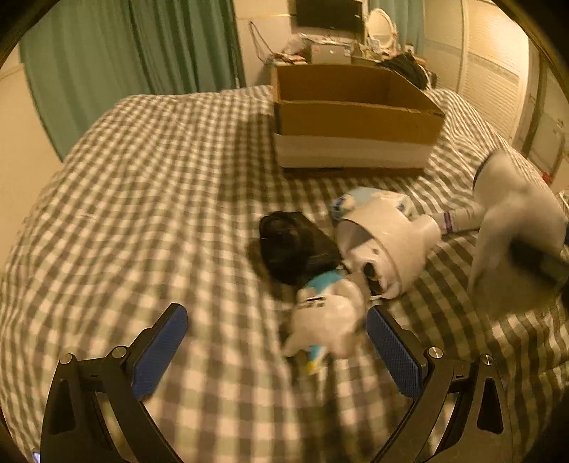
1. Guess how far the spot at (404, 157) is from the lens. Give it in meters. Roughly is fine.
about 0.23 meters
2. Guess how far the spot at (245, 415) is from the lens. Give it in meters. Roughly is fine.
about 0.09 meters
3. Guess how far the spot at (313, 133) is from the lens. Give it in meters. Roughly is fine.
about 0.21 meters
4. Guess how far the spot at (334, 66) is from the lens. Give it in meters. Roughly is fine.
about 0.27 meters
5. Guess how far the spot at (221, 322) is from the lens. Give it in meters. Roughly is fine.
about 0.13 meters
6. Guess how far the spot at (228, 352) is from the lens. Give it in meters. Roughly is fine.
about 0.11 meters
